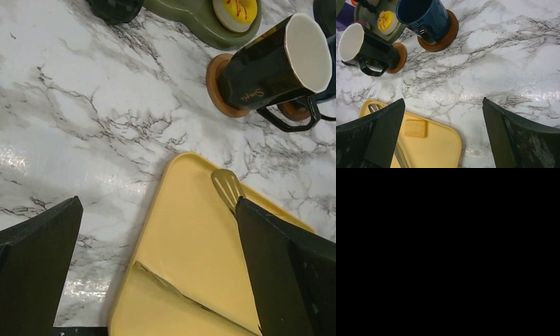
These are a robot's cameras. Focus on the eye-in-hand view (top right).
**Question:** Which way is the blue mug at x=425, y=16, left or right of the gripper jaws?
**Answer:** left

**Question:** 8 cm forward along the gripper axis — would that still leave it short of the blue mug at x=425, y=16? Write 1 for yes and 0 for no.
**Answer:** 1

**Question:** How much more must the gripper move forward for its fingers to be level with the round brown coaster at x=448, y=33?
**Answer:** The round brown coaster at x=448, y=33: 0.211 m.

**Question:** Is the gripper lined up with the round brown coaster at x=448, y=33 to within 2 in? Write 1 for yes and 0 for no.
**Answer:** 1

